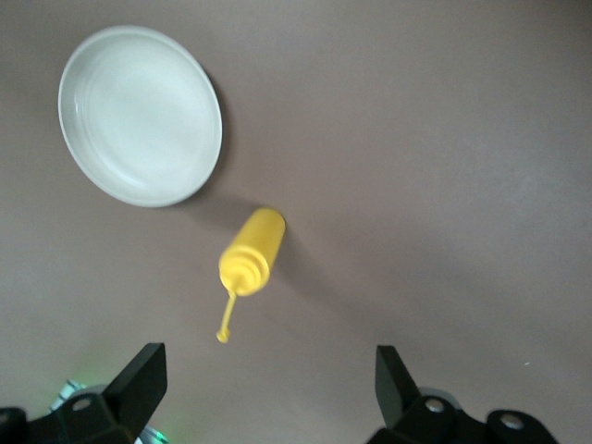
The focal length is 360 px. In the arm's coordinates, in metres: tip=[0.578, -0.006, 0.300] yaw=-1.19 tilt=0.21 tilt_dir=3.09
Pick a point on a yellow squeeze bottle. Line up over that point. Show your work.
Yellow squeeze bottle: pixel (247, 259)
Spot straight below the gripper: (308, 197)
Error right in the image ≈ -0.050 m
Error up in the image ≈ -0.025 m
Image right, in the arm's axes = (cos(yaw), sin(yaw)) = (cos(-1.19), sin(-1.19)) = (0.372, -0.928)
Image up, in the arm's axes = (-sin(yaw), cos(yaw)) = (0.928, 0.372)
Move = error right × image right + error up × image up = -0.050 × (0.372, -0.928) + (-0.025) × (0.928, 0.372) = (-0.042, 0.037) m
Goal = tip + move = (0.578, -0.006) + (-0.042, 0.037) = (0.536, 0.031) m
Length of the move = √((-0.042)² + 0.037²) = 0.056 m
Lined up already (within 0.02 m)? 0.056 ≥ 0.02, so no
